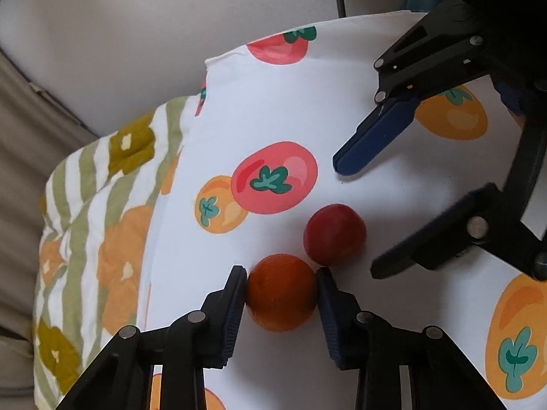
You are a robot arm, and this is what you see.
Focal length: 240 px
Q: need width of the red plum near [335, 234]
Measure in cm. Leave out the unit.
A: 3.4
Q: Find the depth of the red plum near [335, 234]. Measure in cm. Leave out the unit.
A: 11.1
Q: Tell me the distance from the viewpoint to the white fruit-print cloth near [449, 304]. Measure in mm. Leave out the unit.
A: 99
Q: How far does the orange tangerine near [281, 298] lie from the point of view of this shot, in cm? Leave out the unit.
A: 10.0
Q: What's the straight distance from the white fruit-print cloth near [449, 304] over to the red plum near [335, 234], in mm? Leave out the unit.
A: 79
